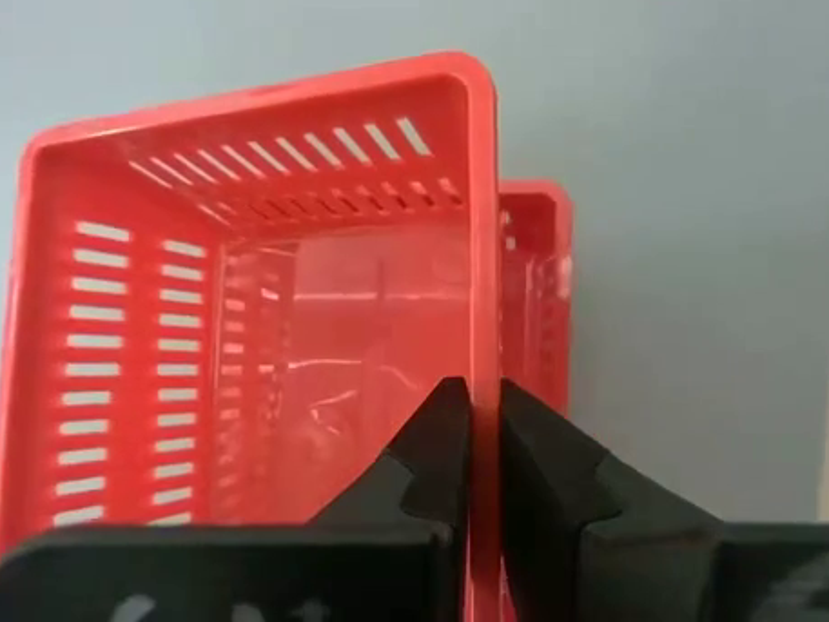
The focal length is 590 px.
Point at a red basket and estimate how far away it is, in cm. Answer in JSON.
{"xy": [256, 296], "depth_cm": 17.6}
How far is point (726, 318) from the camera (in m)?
0.22
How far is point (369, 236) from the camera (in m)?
0.17
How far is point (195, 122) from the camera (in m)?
0.12
